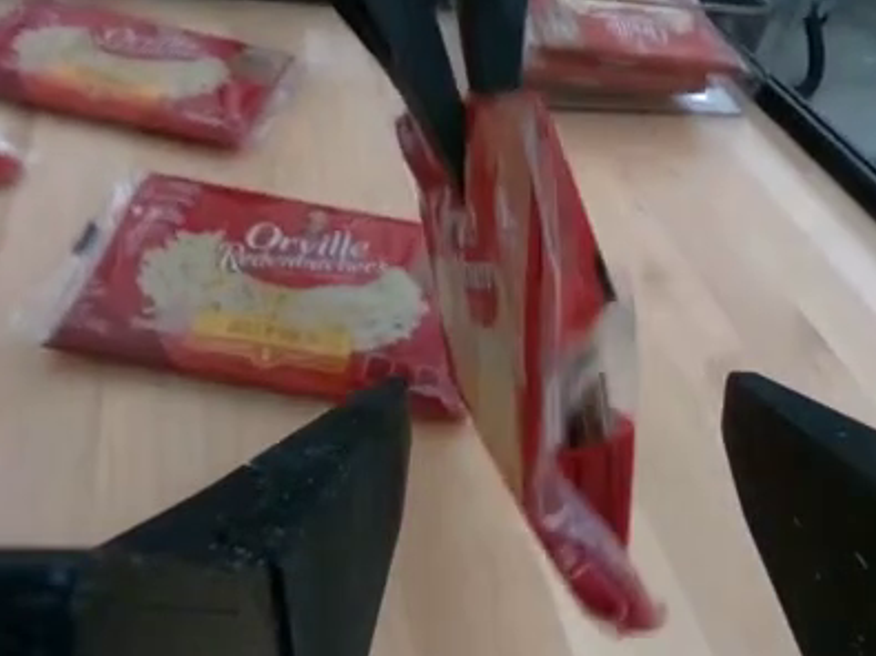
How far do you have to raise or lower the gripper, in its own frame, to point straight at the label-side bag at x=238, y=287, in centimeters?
5.0 down

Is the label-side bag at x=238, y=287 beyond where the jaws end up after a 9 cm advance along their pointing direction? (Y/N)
Y

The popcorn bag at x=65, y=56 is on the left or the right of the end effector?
left

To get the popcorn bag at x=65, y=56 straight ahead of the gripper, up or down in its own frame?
up

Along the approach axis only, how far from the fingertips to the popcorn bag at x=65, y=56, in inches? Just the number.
12.3

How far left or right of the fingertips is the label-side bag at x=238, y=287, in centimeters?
11.6 to the left

